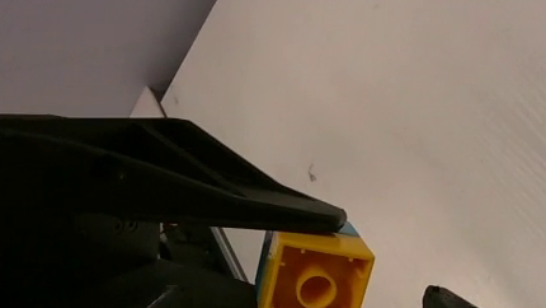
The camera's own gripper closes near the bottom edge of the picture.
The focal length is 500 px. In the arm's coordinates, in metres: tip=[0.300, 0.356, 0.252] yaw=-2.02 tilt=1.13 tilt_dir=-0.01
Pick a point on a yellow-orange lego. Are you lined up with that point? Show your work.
Yellow-orange lego: pixel (314, 278)
Going straight down, the gripper lands at: (349, 294)
Offset right in the image ≈ -0.009 m
Offset up in the image ≈ 0.006 m
Image right, in the arm's axes = (cos(yaw), sin(yaw)) = (cos(-2.02), sin(-2.02)) = (-0.434, -0.901)
Image up, in the arm's axes = (-sin(yaw), cos(yaw)) = (0.901, -0.434)
Move = offset right × image right + offset up × image up = -0.009 × (-0.434, -0.901) + 0.006 × (0.901, -0.434) = (0.009, 0.006) m
Target = tip + move = (0.300, 0.356) + (0.009, 0.006) = (0.309, 0.362) m
Distance to move = √(0.009² + 0.006²) = 0.011 m
Lined up (within 0.02 m)? 0.011 < 0.02, so yes
